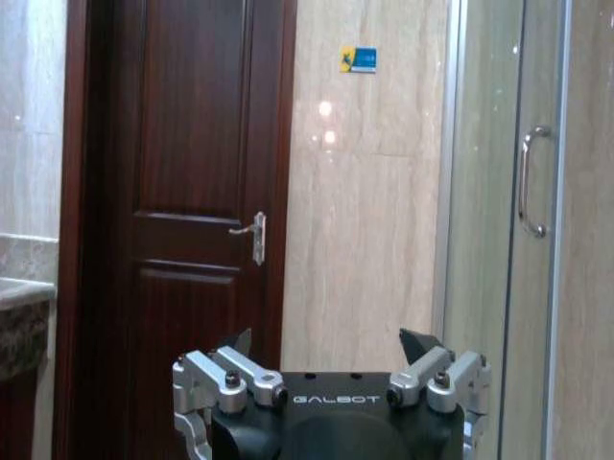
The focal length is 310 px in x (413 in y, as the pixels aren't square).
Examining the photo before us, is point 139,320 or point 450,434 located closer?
point 450,434

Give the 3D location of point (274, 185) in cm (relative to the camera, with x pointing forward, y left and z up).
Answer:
(107.2, 12.2, 12.7)

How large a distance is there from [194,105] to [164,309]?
23.99 inches

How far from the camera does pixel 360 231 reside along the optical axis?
1.070 meters

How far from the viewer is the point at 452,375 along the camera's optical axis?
0.143 meters

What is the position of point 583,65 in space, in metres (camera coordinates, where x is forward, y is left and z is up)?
(1.020, -0.902, 0.418)

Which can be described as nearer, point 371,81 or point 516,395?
point 516,395

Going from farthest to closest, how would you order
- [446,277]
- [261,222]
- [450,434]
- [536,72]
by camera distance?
1. [261,222]
2. [446,277]
3. [536,72]
4. [450,434]

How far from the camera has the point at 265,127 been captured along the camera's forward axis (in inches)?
46.87

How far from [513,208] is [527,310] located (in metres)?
0.158

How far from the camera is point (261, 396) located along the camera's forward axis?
13.1 centimetres

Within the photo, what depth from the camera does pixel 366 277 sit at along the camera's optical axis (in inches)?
42.04

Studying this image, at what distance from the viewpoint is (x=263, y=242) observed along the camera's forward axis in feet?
3.895

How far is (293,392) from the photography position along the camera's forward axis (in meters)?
0.138

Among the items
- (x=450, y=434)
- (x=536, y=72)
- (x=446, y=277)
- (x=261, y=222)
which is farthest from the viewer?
(x=261, y=222)

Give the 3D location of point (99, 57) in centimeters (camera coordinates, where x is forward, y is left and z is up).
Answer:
(117.5, 80.5, 50.5)

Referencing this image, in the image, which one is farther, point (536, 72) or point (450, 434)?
point (536, 72)

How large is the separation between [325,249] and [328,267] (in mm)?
48

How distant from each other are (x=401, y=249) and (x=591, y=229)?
619 mm

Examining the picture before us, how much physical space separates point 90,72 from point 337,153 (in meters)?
0.943

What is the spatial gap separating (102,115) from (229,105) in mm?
500

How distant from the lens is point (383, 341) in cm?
106.3

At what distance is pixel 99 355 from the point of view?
1.227 meters
